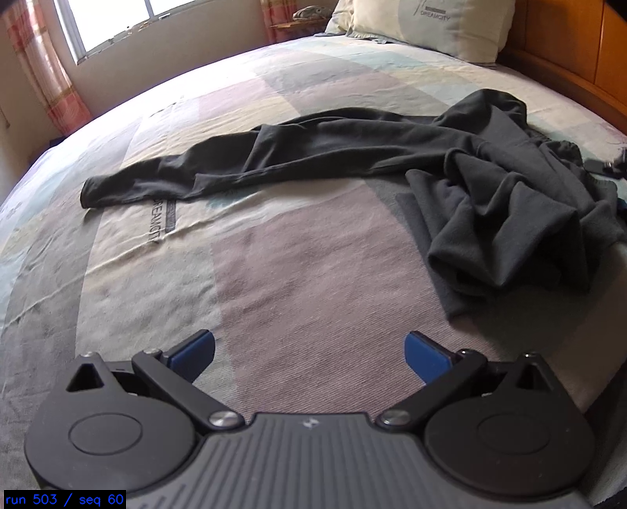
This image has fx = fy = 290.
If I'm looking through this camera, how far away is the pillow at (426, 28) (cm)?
61.0
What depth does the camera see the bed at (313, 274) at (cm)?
23.2
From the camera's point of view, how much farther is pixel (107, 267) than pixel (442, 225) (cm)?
6.9
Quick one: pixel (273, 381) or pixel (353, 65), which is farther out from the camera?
pixel (353, 65)
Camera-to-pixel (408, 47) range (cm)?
73.0
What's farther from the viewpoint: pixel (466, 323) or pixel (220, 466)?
pixel (466, 323)
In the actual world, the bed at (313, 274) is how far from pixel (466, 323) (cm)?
12.3
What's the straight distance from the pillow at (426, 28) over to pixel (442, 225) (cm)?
83.1
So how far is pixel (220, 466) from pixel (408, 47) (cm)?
107.8
